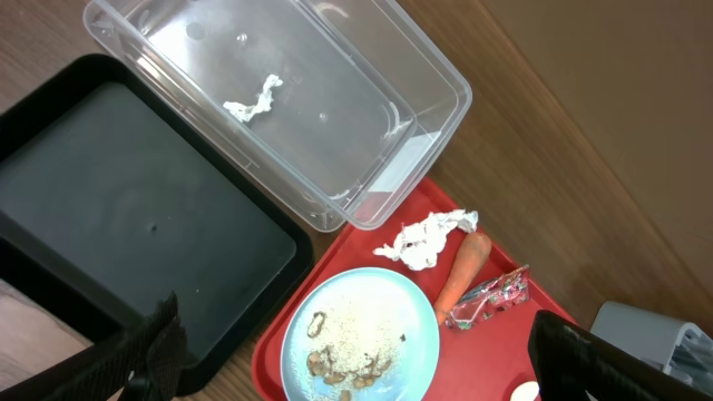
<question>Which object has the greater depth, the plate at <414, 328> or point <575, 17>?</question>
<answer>point <575, 17></answer>
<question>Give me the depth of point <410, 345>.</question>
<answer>42.7 cm</answer>
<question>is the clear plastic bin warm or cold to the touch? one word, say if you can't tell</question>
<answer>Unknown</answer>
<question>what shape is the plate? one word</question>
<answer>Round</answer>
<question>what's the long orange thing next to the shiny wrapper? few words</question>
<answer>A carrot</answer>
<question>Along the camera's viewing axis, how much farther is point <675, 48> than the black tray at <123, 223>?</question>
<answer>32.5 cm</answer>
